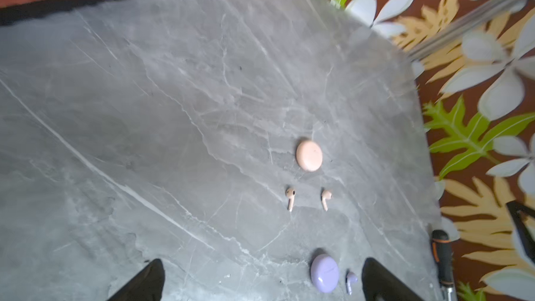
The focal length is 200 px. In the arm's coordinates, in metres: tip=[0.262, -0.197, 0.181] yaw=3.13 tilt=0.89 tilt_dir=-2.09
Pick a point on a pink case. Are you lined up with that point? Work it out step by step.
Pink case: at (308, 155)
Spot straight below the gripper: (188, 241)
Error right in the image ≈ 0.178 m
Error up in the image ≈ 0.119 m
Image right, in the arm's axes = (cos(yaw), sin(yaw)) = (cos(3.13), sin(3.13)) = (-1.000, 0.012)
Image up, in the arm's axes = (-sin(yaw), cos(yaw)) = (-0.012, -1.000)
Move = error right * image right + error up * image up = 0.178 * (-1.000, 0.012) + 0.119 * (-0.012, -1.000) = (-0.179, -0.117) m
Target = tip + move = (0.262, -0.197) + (-0.179, -0.117) = (0.083, -0.314) m
Distance to move = sqrt((-0.179)^2 + (-0.117)^2) = 0.214 m
Lined up (within 0.02 m)? 0.214 >= 0.02, so no
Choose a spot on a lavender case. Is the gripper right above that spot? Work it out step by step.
Lavender case: at (324, 273)
Spot straight below the gripper: (188, 241)
Error right in the image ≈ 0.195 m
Error up in the image ≈ -0.050 m
Image right, in the arm's axes = (cos(yaw), sin(yaw)) = (cos(3.13), sin(3.13)) = (-1.000, 0.012)
Image up, in the arm's axes = (-sin(yaw), cos(yaw)) = (-0.012, -1.000)
Move = error right * image right + error up * image up = 0.195 * (-1.000, 0.012) + (-0.050) * (-0.012, -1.000) = (-0.194, 0.052) m
Target = tip + move = (0.262, -0.197) + (-0.194, 0.052) = (0.068, -0.145) m
Distance to move = sqrt((-0.194)^2 + 0.052^2) = 0.201 m
Lined up (within 0.02 m)? 0.201 >= 0.02, so no
